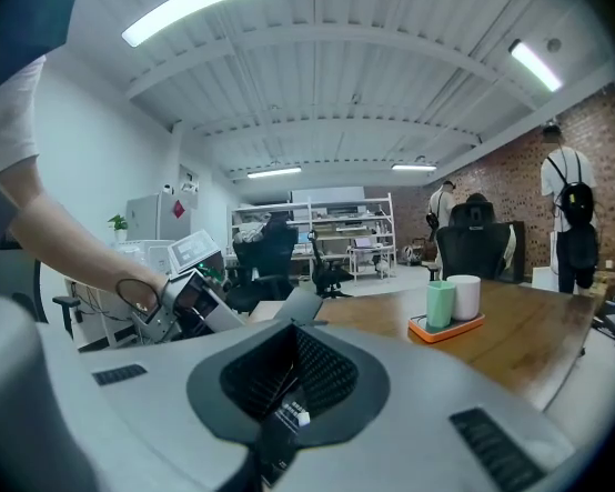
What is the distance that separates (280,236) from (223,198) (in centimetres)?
266.3

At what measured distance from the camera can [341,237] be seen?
3414 millimetres

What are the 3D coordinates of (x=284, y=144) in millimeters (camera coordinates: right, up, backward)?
(-402, 1872, -2785)

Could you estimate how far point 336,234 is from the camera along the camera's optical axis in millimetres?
3463

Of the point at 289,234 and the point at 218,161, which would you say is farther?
the point at 218,161

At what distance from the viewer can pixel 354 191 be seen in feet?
13.128

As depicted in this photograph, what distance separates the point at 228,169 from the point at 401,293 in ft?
13.545

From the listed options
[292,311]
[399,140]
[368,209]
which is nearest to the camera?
[292,311]

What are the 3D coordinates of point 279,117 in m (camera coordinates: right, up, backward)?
(-0.388, 1.879, -2.042)

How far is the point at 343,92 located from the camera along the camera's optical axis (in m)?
1.637

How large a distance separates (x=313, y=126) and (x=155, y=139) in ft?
7.359

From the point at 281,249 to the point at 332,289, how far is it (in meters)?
1.171

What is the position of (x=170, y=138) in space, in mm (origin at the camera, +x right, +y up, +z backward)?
(-1924, 1518, -1664)

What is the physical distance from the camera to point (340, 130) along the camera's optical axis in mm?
2246

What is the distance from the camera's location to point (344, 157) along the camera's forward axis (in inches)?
133.58

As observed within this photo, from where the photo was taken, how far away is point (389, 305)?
0.484 meters

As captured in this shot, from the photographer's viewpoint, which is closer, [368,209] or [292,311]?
[292,311]

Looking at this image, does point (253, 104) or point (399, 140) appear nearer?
point (253, 104)

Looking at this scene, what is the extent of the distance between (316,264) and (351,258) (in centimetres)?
128.7

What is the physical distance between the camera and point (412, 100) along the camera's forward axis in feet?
5.401

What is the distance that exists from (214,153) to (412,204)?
16.270ft

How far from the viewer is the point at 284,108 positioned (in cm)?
187.6

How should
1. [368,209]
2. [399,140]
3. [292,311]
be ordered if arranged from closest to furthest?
[292,311], [399,140], [368,209]
